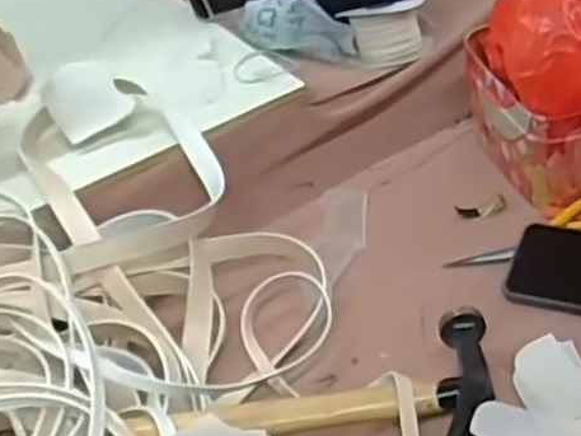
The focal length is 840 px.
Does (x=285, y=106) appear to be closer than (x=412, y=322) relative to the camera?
No

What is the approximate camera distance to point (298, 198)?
2.638 ft

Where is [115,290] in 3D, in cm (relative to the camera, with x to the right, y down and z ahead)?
(-12.5, 5.5, 67.1)

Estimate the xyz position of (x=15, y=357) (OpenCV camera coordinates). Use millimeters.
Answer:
(-190, 102, 663)

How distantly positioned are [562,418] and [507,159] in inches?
11.60

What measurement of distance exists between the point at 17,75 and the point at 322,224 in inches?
10.79

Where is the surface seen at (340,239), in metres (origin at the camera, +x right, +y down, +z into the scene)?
(0.045, 0.019, 0.746)

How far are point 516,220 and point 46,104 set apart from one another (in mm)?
418

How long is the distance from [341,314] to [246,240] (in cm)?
10.3

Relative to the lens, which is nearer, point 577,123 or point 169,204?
point 577,123

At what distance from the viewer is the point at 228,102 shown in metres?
0.804

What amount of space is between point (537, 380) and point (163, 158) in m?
0.378

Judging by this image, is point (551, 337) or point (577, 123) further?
point (577, 123)

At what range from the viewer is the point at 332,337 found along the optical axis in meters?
0.659

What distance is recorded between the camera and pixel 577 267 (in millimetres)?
630

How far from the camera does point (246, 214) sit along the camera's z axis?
78.6cm

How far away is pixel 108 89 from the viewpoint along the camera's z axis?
791 millimetres

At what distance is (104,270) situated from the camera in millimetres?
688

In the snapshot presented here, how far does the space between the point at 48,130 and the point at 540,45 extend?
426mm

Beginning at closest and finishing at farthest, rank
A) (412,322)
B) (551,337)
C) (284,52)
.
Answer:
(551,337) → (412,322) → (284,52)

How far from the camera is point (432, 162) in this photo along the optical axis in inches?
31.63

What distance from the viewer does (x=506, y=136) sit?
71.9cm

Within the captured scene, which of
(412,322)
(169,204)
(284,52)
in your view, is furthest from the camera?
(284,52)
